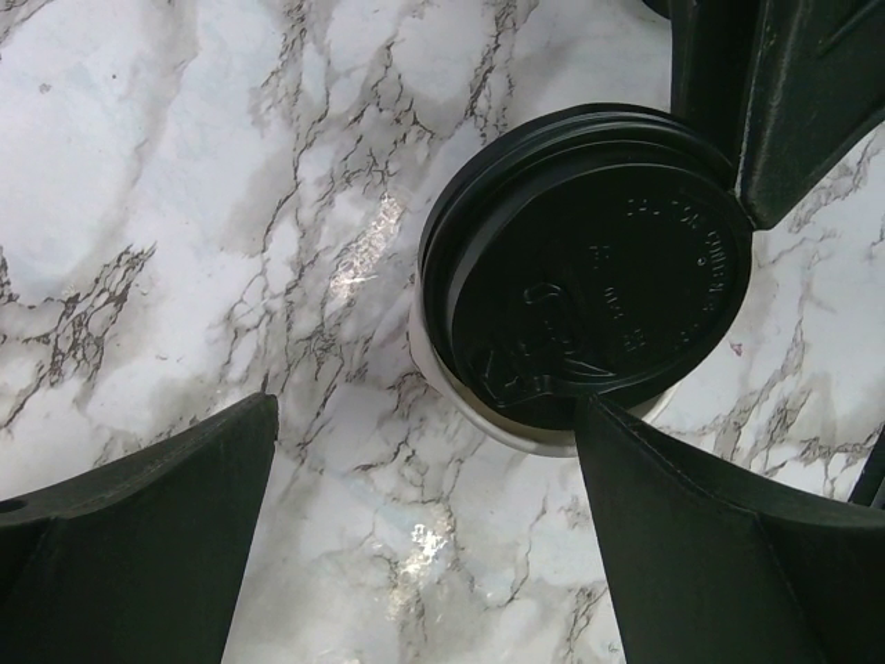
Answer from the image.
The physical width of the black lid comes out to 0.08 meters.
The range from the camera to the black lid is 0.12 meters.
